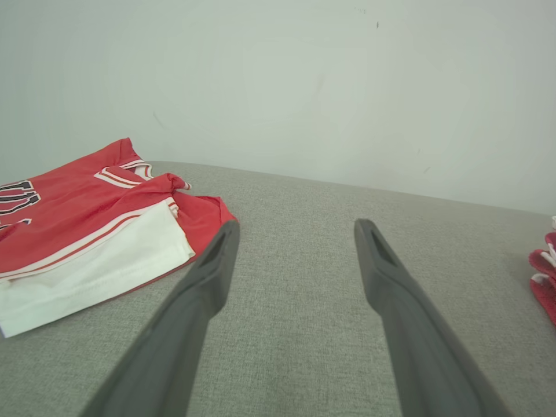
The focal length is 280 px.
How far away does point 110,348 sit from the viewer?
188 mm

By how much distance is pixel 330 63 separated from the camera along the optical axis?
526 millimetres

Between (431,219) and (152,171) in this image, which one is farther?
(152,171)

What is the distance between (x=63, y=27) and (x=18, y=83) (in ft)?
0.538

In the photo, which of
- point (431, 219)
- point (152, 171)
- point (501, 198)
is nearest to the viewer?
point (431, 219)

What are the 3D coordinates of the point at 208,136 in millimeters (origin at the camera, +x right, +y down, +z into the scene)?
(-146, -153, 609)

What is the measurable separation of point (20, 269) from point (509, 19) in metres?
0.761

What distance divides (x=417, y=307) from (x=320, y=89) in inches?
21.51

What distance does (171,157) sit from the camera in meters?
0.638

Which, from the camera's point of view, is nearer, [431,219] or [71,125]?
[431,219]

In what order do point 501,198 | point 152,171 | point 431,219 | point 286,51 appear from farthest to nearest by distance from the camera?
point 501,198 → point 286,51 → point 152,171 → point 431,219

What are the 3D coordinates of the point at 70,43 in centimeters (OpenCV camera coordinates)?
(-39.7, -31.7, 55.1)

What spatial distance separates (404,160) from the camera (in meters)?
0.595

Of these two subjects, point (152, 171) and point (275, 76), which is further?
point (275, 76)

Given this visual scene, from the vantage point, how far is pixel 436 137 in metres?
0.566

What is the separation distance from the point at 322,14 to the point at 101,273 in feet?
1.719

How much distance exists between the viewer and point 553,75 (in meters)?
0.491

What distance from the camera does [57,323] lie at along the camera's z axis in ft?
0.654

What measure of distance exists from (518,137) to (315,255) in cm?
57.7

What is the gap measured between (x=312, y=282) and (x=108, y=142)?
60.0 centimetres

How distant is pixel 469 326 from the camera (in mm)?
218

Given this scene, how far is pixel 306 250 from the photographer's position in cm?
28.2

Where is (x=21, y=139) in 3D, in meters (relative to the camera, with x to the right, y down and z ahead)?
(-0.582, -0.156, 0.648)
